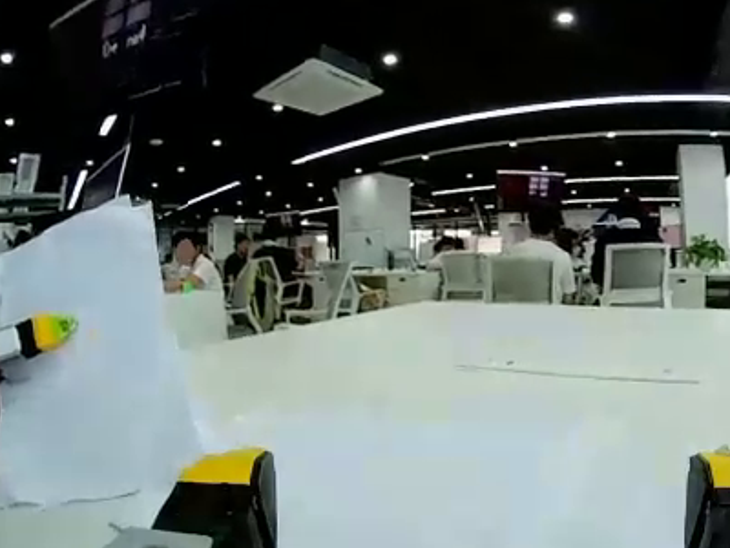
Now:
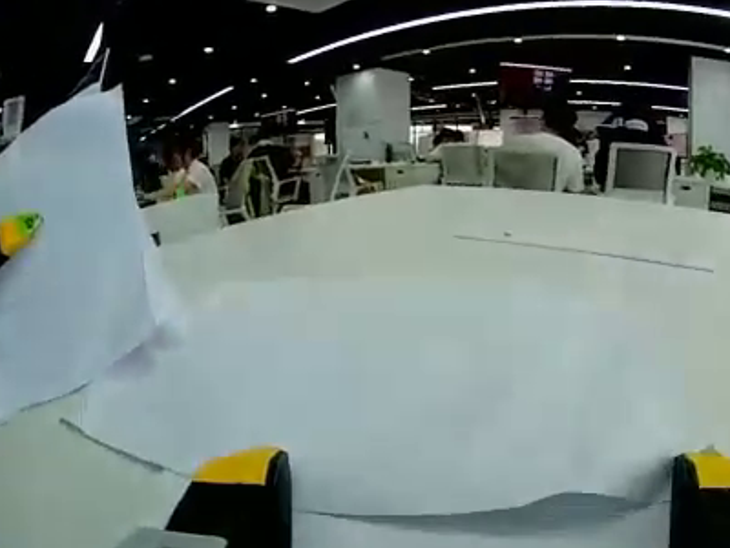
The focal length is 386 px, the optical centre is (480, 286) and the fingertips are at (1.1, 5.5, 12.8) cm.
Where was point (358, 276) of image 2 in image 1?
[369, 409]
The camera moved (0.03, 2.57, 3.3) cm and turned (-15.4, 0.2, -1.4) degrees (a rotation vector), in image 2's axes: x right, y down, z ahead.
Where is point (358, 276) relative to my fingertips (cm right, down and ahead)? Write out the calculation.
In image 1: (369, 409)
Lens distortion: too large to triangulate
Depth by eye ≈ 31.2 cm
Right of the camera ≈ -10.2 cm
Down from the camera ≈ -0.8 cm
Offset = (right, down, depth) - fingertips = (-10.2, -0.8, 31.2) - (1.1, 5.5, 12.8) = (-11.3, -6.3, 18.4) cm
If I closed now, would that point be between the fingertips? no
